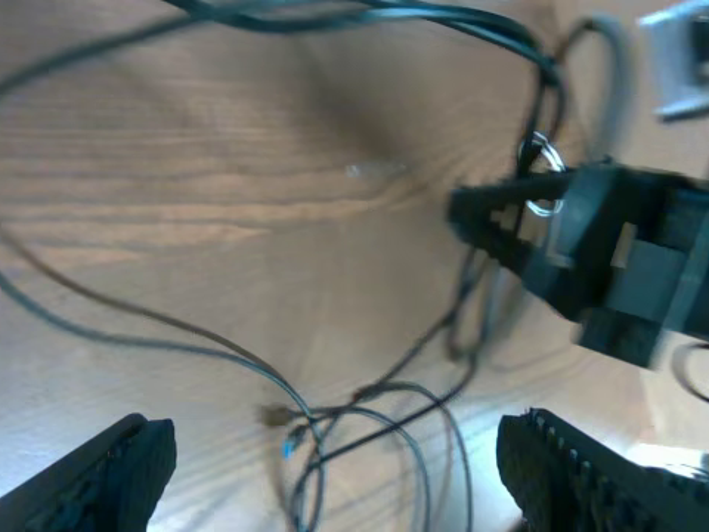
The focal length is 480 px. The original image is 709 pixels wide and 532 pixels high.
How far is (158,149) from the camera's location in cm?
34.4

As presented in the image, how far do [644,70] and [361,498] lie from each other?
734 mm

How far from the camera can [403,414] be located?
46.4 cm

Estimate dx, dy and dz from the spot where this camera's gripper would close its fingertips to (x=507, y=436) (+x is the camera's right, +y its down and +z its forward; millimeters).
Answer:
(35, 0, 0)

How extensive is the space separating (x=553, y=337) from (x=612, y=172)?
0.52m

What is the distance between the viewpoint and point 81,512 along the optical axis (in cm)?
6.3

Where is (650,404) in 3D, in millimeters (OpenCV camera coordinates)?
(499, 233, 821)

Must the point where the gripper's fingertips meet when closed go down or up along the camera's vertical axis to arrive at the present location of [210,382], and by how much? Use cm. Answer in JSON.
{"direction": "down", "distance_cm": 5.1}

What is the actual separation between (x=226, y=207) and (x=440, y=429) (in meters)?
0.31

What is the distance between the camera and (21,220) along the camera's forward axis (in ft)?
0.93

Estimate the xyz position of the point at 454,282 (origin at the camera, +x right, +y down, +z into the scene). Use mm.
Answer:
(110, 19, 538)

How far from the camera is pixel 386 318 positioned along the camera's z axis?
466mm

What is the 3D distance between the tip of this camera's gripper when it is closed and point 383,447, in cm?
37.3

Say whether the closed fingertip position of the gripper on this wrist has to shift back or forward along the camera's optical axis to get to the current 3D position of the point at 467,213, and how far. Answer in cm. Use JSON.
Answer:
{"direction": "forward", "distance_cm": 14.0}

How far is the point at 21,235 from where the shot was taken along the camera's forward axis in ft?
0.92

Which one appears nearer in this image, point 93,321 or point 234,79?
point 93,321

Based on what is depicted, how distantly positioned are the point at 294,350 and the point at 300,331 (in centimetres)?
1.7

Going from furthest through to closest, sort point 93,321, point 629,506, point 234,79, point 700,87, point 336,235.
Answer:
point 336,235 → point 234,79 → point 93,321 → point 700,87 → point 629,506

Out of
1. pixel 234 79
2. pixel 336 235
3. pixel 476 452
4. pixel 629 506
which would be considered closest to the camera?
pixel 629 506

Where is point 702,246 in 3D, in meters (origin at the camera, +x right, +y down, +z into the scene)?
(0.125, -0.007, 0.176)

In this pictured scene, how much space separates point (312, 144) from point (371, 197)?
0.08 metres

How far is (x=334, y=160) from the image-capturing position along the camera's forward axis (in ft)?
1.48

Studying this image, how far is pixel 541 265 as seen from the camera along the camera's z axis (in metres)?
0.20

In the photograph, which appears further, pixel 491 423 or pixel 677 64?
pixel 491 423

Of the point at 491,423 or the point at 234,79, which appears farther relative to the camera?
the point at 491,423

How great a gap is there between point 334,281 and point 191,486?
0.20 meters

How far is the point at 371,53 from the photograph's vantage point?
19.84 inches
